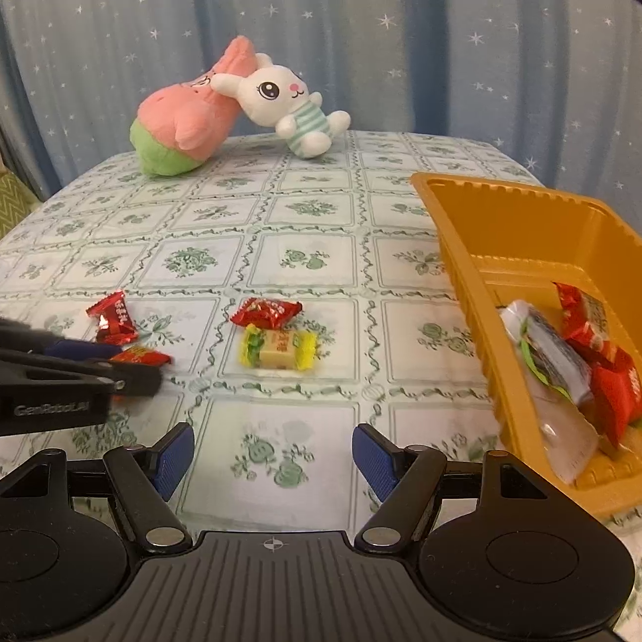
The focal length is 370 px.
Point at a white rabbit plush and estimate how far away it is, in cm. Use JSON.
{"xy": [274, 99], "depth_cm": 41.5}
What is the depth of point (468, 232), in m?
0.271
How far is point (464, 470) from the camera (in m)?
0.081
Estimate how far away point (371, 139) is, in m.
0.550
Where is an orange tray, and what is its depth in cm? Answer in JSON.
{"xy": [510, 239], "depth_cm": 26.6}
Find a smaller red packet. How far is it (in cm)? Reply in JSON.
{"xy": [261, 313], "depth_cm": 23.3}
